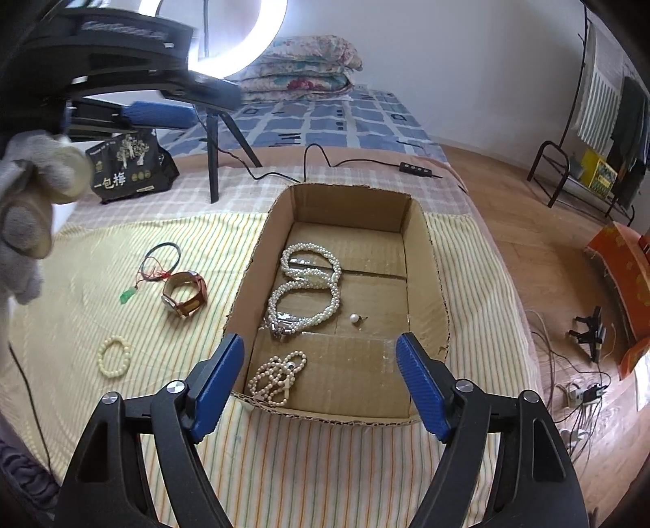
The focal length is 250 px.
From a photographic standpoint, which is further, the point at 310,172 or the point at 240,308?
the point at 310,172

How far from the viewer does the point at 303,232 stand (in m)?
0.330

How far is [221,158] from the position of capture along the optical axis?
0.506m

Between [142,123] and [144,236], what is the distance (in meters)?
0.293

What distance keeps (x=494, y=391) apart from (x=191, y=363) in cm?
32.1

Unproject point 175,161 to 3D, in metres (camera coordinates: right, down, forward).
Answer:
(-0.366, -0.276, 0.518)

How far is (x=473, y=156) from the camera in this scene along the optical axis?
1.345m

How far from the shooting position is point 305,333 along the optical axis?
239 millimetres

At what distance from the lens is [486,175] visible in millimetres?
1186

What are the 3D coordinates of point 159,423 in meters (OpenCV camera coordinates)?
(-0.046, 0.045, 0.052)

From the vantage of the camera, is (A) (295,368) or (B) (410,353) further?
(A) (295,368)

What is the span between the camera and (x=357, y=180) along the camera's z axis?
1.411 feet

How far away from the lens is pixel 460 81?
41.01 inches

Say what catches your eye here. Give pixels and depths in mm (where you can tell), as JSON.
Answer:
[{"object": "brown-strap watch", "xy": [185, 295]}, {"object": "folded quilt", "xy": [301, 65], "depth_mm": 782}, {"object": "open cardboard box", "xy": [423, 260], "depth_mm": 250}, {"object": "green stone", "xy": [127, 295], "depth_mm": 270}, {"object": "cream bead bracelet", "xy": [115, 358]}, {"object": "thinner bead strand", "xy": [276, 378]}]

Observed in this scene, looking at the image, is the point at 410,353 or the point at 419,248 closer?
the point at 410,353

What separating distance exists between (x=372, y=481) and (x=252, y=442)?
4.38 inches

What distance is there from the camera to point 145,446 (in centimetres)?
15.8

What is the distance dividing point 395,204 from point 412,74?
1.426m
